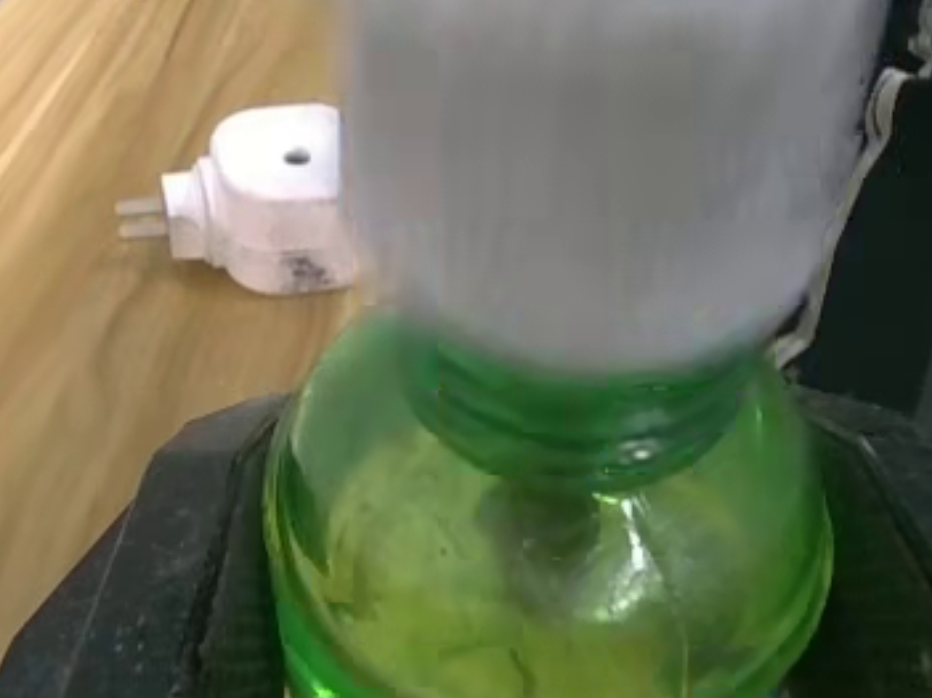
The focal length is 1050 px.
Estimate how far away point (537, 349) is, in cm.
6.1
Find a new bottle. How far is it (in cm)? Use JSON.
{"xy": [548, 625], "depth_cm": 6.7}
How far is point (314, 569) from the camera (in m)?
0.07
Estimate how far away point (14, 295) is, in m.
0.34
